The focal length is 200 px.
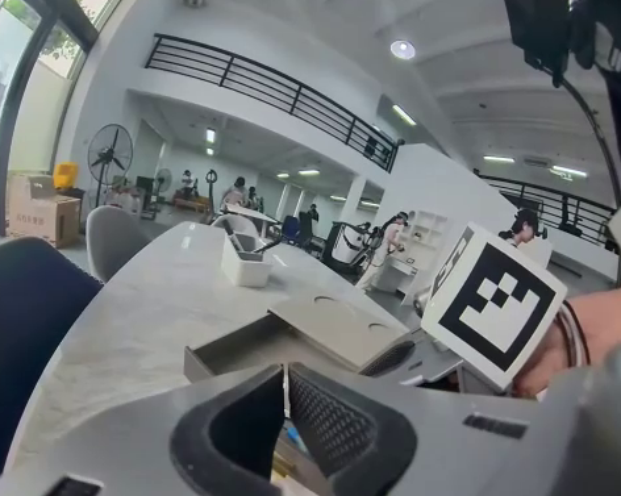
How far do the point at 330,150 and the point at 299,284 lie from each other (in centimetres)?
403.7

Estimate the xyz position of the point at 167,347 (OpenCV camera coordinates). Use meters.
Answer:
(-0.168, 0.120, 0.183)

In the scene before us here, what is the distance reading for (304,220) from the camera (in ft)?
10.607

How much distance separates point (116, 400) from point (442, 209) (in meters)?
4.531

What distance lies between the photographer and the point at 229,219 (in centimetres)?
119.6

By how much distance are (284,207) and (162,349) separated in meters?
6.579

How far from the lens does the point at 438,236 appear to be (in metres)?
3.553

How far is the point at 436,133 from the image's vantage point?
5.167 metres

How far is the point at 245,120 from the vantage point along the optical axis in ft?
10.087

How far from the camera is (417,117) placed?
4.771 meters

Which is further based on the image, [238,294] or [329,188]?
[329,188]

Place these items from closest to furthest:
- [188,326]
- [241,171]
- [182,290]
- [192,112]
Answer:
[188,326] < [182,290] < [192,112] < [241,171]

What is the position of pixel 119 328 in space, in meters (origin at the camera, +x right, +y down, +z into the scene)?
(-0.237, 0.099, 0.169)

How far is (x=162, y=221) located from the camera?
11.686 ft

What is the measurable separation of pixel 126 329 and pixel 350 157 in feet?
15.332

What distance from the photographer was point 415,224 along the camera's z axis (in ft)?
12.943

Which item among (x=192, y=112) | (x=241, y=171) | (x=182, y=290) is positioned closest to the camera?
(x=182, y=290)

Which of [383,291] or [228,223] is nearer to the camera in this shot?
[228,223]

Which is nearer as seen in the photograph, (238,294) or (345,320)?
(345,320)

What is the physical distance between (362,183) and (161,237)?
458.5cm

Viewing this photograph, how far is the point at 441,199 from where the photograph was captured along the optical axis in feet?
11.906

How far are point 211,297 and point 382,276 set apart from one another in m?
3.865

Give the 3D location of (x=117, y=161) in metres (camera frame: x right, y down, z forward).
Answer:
(-2.307, -1.135, 1.677)
